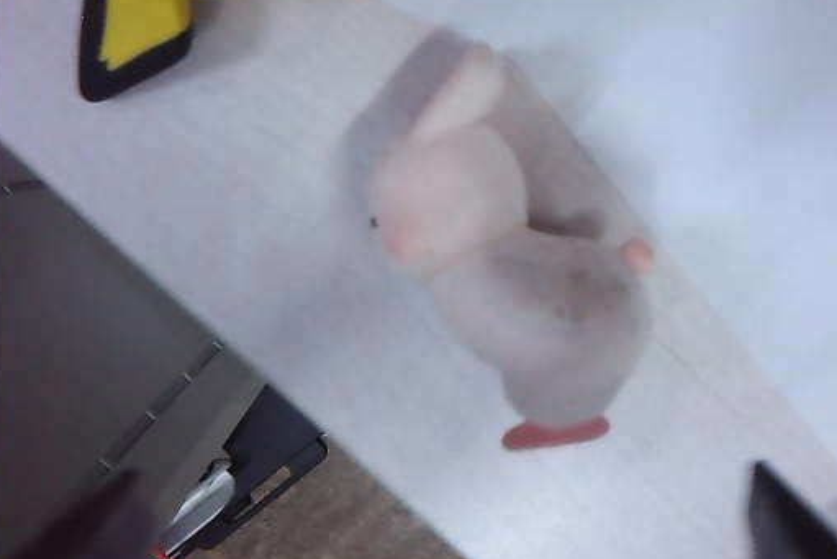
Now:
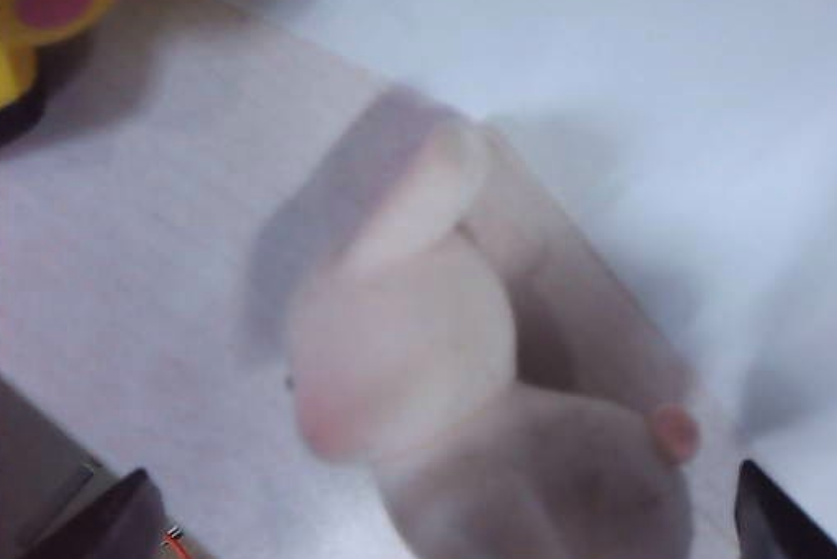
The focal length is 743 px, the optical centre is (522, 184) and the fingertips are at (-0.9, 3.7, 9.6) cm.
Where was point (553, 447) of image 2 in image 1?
[554, 255]
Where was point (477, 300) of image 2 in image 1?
[502, 160]
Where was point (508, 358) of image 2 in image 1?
[523, 203]
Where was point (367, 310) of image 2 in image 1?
[430, 161]
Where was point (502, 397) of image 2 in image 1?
[518, 228]
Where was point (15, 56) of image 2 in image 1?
[180, 2]
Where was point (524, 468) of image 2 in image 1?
[535, 265]
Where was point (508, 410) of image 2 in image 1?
[523, 235]
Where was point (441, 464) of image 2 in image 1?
[478, 265]
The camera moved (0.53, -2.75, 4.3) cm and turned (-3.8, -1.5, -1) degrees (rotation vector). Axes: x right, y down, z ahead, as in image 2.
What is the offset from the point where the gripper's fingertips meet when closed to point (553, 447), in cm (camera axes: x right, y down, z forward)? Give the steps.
Match in image 1: (554, 255)
Lens distortion: small
Corrected for the turn = (554, 255) rotated by (3.8, 1.5, 1) degrees = (573, 206)
Shift in y = 206 - 447 = -241 px
Pixels from centre = 206 - 184 = 22 px
Depth = (focal length * move down - pixels from centre * move ahead) / shift = (743 * (-2.75) - 22 * 4.3) / (-241) = (-2043.25 - 94.6) / (-241) = -2137.85 / (-241) = 8.9 cm
Right of the camera = (x - centre x) * depth / focal length = (553 - 522) * 8.9 / 743 = 0.4 cm
Down from the camera = (y - centre y) * depth / focal length = (447 - 184) * 8.9 / 743 = 3.2 cm
From the fingertips = (right, down, depth) - fingertips = (0.4, 3.2, 8.9) - (-0.9, 3.7, 9.6) = (1.3, -0.5, -0.7) cm
Between the fingers? yes
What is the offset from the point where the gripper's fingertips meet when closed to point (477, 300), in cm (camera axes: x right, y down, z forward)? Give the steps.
Match in image 1: (502, 160)
Lens distortion: small
Corrected for the turn = (502, 160) rotated by (3.8, 1.5, 1) degrees = (522, 110)
Shift in y = 110 - 300 = -190 px
Pixels from centre = 110 - 184 = -74 px
Depth = (focal length * move down - pixels from centre * move ahead) / shift = (743 * (-2.75) - (-74) * 4.3) / (-190) = (-2043.25 - (-318.2)) / (-190) = -1725.05 / (-190) = 9.1 cm
Right of the camera = (x - centre x) * depth / focal length = (477 - 522) * 9.1 / 743 = -0.6 cm
Down from the camera = (y - centre y) * depth / focal length = (300 - 184) * 9.1 / 743 = 1.4 cm
From the fingertips = (right, down, depth) - fingertips = (-0.6, 1.4, 9.1) - (-0.9, 3.7, 9.6) = (0.3, -2.3, -0.5) cm
Between the fingers? no
